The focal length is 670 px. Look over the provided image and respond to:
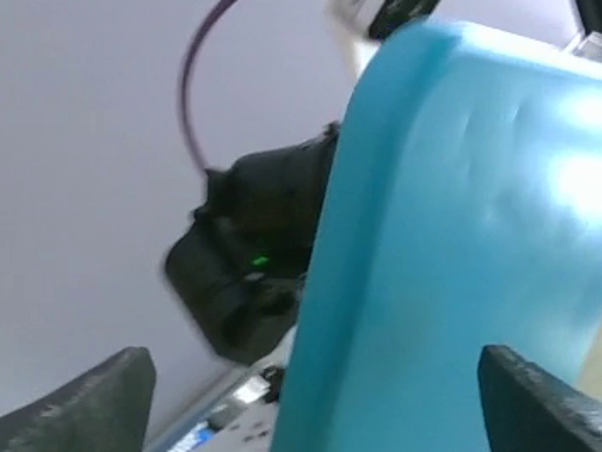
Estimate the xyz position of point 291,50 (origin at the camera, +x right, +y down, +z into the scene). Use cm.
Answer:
(-1.1, -19.8, 76.5)

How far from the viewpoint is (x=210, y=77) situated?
0.736 meters

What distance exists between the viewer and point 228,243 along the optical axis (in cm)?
36.7

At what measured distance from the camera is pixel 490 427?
0.437 feet

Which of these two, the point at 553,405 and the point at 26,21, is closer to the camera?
the point at 553,405

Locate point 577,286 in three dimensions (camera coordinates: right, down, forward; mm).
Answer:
(99, 21, 235)

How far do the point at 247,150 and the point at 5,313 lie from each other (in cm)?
33.9

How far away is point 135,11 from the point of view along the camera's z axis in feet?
2.177

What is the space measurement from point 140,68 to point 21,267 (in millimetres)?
260

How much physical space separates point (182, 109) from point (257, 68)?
98 millimetres

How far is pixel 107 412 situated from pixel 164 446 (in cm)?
88.3

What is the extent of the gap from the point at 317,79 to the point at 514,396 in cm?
71.3

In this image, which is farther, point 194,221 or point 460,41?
point 194,221

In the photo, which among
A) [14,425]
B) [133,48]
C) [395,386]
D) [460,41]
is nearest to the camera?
[14,425]

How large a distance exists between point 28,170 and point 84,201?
69 mm

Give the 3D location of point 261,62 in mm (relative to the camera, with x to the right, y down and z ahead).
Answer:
(-45, -182, 755)

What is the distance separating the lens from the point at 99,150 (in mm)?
720

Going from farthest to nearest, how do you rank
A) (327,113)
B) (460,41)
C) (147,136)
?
(327,113) → (147,136) → (460,41)

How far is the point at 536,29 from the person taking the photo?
911 millimetres

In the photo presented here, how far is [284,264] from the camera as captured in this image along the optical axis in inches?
14.11

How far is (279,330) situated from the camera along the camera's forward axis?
36.0cm

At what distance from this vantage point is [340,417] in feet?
0.506
